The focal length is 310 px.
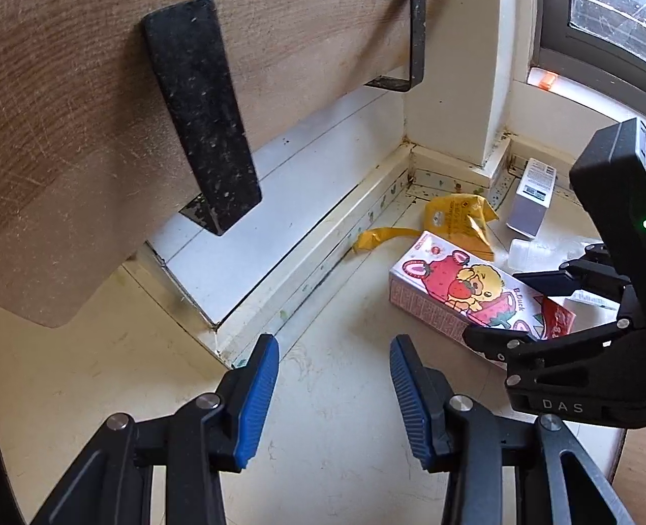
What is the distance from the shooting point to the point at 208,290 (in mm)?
185

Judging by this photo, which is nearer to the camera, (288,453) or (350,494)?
(350,494)

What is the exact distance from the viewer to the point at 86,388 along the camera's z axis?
0.731 feet

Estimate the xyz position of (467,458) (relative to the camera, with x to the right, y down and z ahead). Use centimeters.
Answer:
(3.0, 4.1, 5.1)

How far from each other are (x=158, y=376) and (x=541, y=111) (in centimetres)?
47.5

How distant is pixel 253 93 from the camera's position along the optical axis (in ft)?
0.35

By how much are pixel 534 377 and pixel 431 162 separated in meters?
0.24

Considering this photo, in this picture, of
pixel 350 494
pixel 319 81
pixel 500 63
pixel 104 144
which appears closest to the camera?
pixel 104 144

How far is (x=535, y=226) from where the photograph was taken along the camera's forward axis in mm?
244

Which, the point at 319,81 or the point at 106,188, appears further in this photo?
the point at 319,81

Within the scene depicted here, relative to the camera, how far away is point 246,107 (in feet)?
0.36

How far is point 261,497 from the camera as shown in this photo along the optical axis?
16.0 cm

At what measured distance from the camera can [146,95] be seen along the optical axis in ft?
0.22

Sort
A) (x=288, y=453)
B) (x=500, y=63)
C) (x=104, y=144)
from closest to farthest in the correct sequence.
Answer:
(x=104, y=144) < (x=288, y=453) < (x=500, y=63)

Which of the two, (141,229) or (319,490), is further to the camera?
(319,490)

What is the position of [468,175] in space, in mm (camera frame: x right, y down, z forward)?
(144, -86, 279)

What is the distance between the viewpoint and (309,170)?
0.707 feet

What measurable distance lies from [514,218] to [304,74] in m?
0.23

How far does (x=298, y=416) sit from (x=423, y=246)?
0.15 meters

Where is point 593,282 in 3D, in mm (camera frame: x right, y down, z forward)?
(168, 12, 141)

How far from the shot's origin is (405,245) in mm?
277

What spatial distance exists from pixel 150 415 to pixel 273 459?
0.11m

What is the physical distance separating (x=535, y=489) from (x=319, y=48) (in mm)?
169
